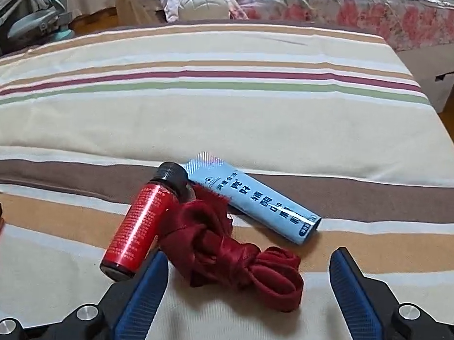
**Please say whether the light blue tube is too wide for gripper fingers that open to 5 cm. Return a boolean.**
False

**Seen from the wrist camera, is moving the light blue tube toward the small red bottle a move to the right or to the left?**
Left

